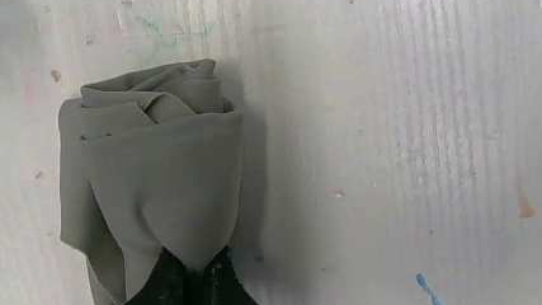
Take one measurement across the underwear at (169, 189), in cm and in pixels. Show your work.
Actual span: about 4.8 cm
Endpoints: (59, 194), (238, 187)
Span in the image = sqrt((238 - 59)^2 + (194 - 187)^2) = 179 px
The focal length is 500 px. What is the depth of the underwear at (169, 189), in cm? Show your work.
Distance from the camera = focal length * actual span / span in the image = 500 * 4.8 / 179 = 13.4 cm
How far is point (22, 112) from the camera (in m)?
0.155
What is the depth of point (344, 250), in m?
0.149
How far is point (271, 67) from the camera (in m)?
0.139
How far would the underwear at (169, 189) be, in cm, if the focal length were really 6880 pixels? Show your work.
Distance from the camera = focal length * actual span / span in the image = 6880 * 4.8 / 179 = 184.5 cm
